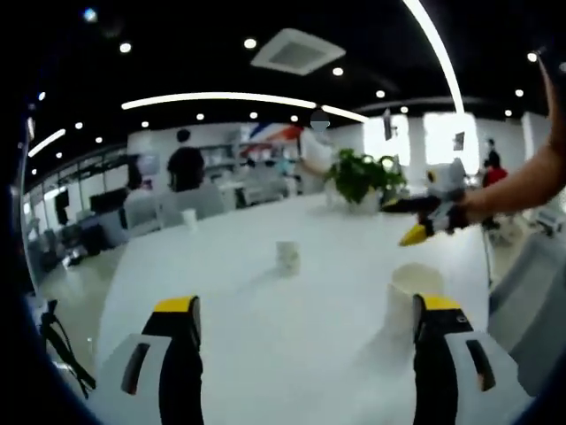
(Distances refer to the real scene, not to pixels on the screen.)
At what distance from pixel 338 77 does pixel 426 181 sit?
404.6cm

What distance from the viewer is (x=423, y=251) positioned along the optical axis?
455 millimetres

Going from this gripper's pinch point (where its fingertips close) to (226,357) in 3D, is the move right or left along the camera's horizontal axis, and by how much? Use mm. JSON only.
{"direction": "left", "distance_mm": 107}

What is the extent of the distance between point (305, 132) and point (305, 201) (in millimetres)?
725

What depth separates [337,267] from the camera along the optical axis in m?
0.44

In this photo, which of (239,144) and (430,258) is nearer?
(430,258)

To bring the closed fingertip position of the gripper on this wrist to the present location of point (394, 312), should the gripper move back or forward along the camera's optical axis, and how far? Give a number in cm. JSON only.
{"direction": "forward", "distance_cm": 6.5}

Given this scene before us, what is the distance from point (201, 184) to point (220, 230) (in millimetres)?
1786

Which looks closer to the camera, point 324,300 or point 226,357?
point 226,357

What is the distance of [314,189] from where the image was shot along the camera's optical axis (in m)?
1.66

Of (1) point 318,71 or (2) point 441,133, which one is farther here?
(2) point 441,133

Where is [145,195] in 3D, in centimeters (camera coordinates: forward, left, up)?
(154.1, 173.6, 24.2)

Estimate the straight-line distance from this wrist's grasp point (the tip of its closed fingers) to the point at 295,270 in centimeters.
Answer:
30.8

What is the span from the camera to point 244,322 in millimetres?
276

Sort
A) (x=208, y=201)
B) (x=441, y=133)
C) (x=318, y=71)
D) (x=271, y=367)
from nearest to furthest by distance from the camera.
(x=271, y=367), (x=208, y=201), (x=318, y=71), (x=441, y=133)

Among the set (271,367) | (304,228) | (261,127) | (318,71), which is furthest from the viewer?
(261,127)

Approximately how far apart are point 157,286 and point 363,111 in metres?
6.05

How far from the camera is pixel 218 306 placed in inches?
12.27

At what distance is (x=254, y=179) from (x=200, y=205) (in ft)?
5.57

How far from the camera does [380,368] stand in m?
0.17

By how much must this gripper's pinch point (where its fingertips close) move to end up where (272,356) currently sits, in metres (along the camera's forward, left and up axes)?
(0.086, 0.039, -0.145)

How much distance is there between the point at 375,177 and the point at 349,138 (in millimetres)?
6257

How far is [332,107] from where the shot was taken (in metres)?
4.63

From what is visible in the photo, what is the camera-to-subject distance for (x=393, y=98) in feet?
12.67

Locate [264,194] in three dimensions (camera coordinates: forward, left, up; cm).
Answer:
(269.4, 54.1, 33.0)

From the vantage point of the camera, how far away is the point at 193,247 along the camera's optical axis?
59.4 cm

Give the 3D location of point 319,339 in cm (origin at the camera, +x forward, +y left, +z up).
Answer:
(23.9, -2.6, -18.3)
